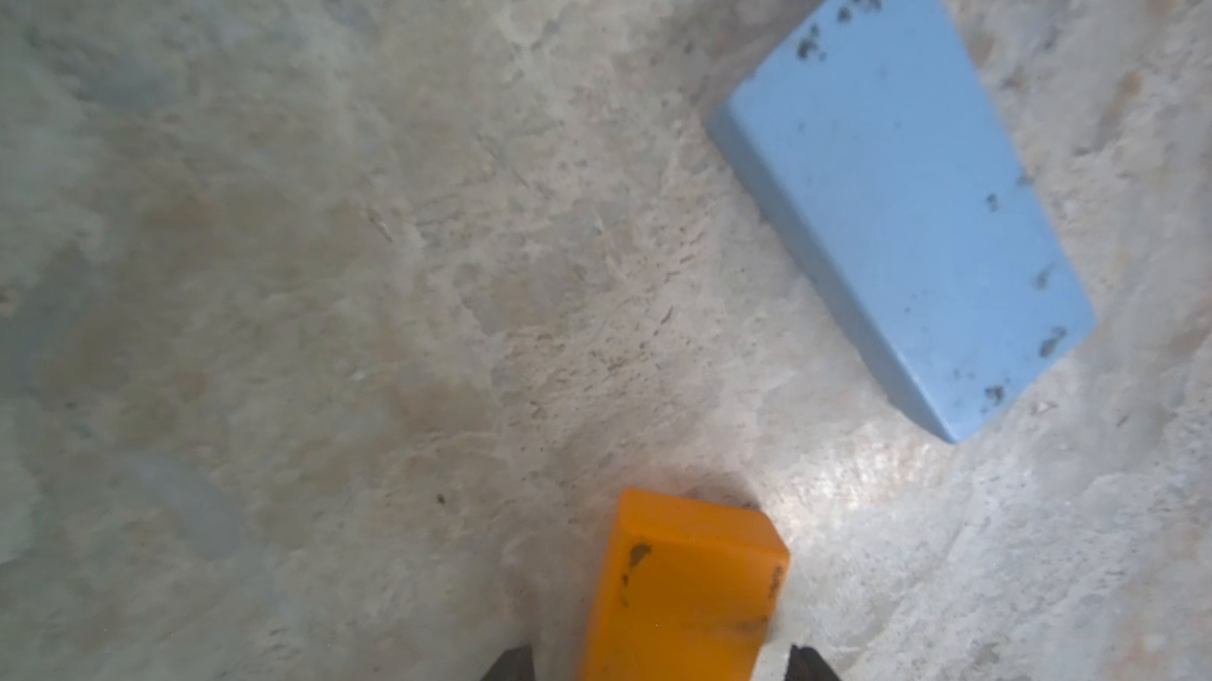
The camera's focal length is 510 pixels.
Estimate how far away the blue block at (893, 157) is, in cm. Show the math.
True span ≈ 6.0 cm
Opposite edges: (802, 24), (1041, 372)
Apparent span = √((1041 − 802)² + (372 − 24)²) = 422 px
Depth = focal length × true span ÷ apparent span = 510 × 6.0 ÷ 422 = 7.3 cm
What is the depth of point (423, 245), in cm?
7.6
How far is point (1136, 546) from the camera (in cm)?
11.1
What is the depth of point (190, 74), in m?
0.07
